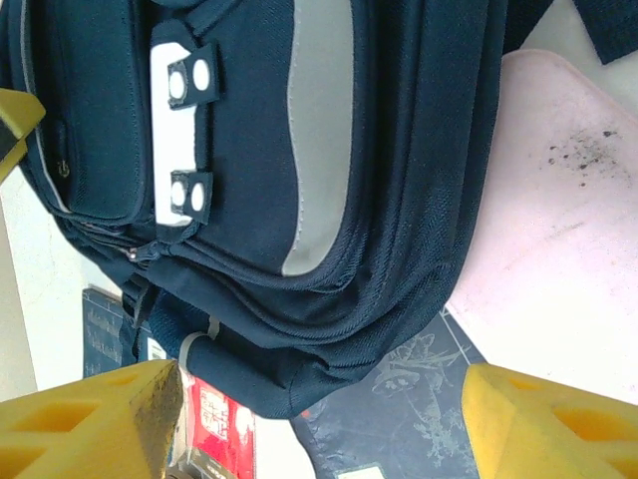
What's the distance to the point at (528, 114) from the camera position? 15.9 cm
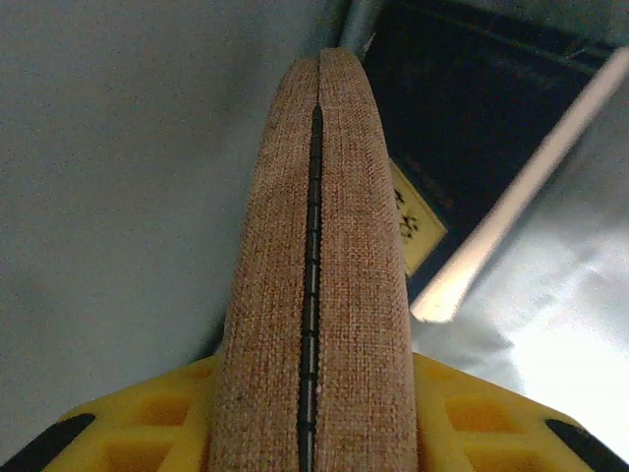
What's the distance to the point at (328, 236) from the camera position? 7.0 cm
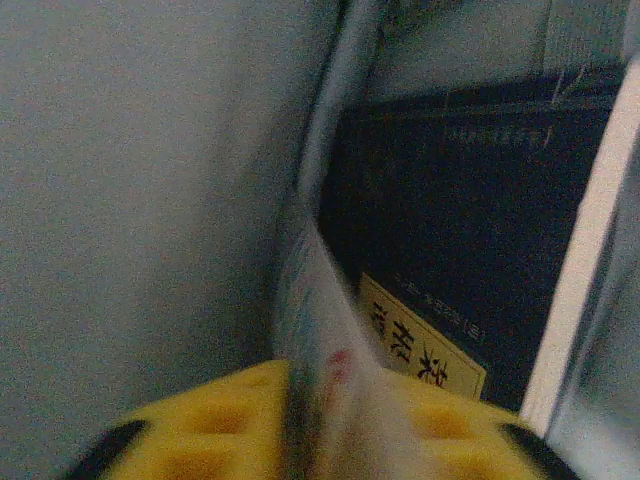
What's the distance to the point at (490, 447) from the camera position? 6.0 cm
